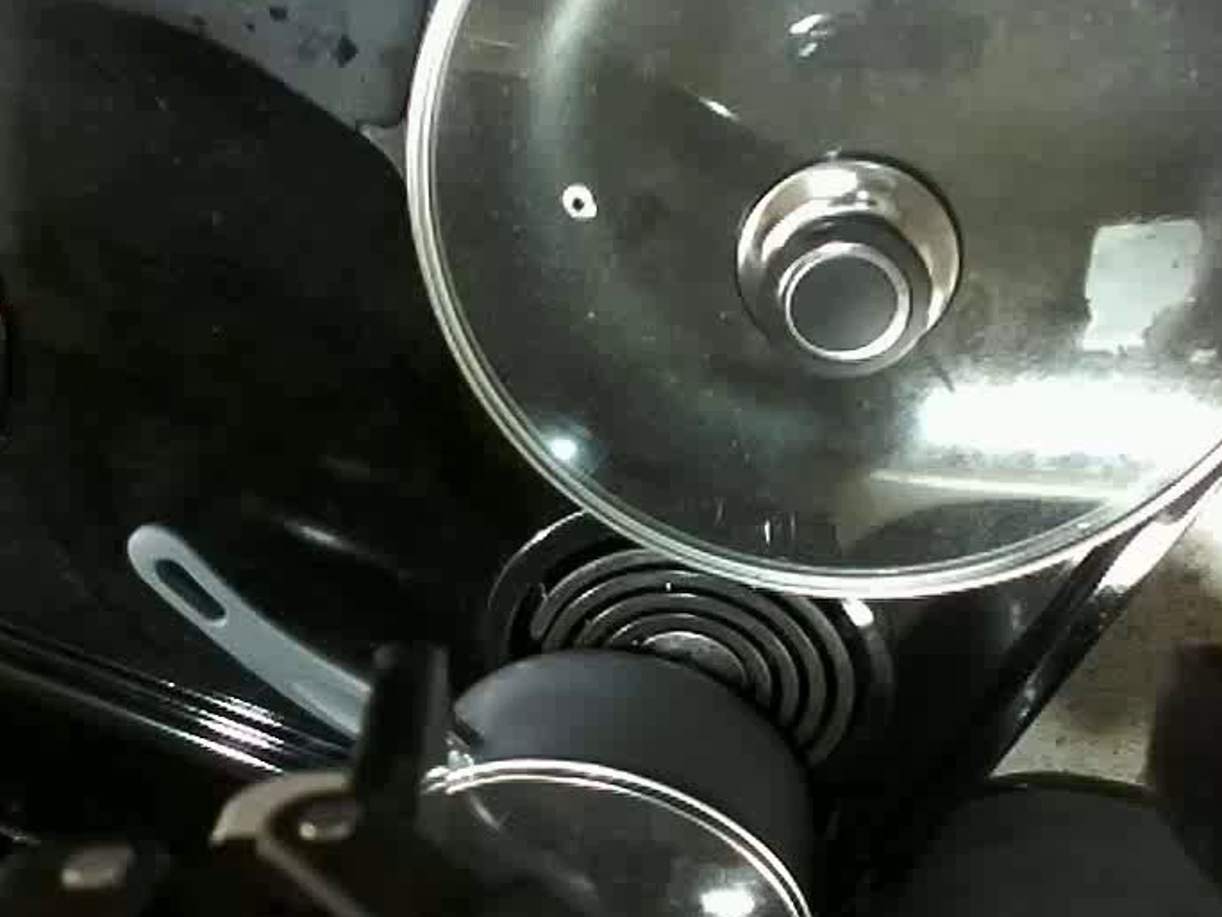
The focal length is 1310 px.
1. Hey, how wide's the knob at pixel (845, 235), in cm? Round it.
7cm
